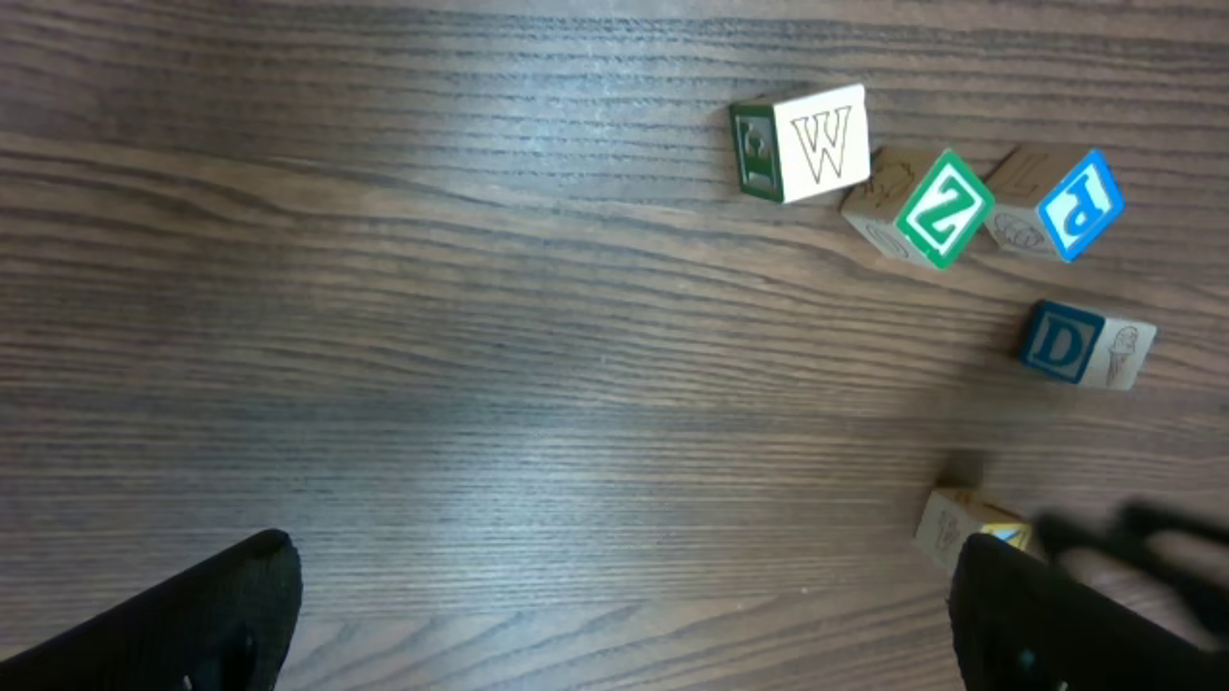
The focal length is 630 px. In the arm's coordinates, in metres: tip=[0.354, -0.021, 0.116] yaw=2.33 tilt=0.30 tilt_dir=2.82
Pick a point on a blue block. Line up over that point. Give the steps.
Blue block: at (1064, 333)
Where the gripper would land: (514, 334)
Offset right in the image: about 0.223 m
Offset up in the image: about -0.009 m
Image right, in the arm's axes = (cos(yaw), sin(yaw)) = (cos(2.33), sin(2.33)) = (-0.688, 0.725)
Image up, in the arm's axes = (-sin(yaw), cos(yaw)) = (-0.725, -0.688)
Move = offset right * image right + offset up * image up = 0.223 * (-0.688, 0.725) + (-0.009) * (-0.725, -0.688) = (-0.147, 0.168) m
Goal = tip + move = (0.354, -0.021) + (-0.147, 0.168) = (0.207, 0.147) m
Distance to move = sqrt((-0.147)^2 + 0.168^2) = 0.223 m
Lined up already (within 0.02 m)? 0.223 >= 0.02, so no
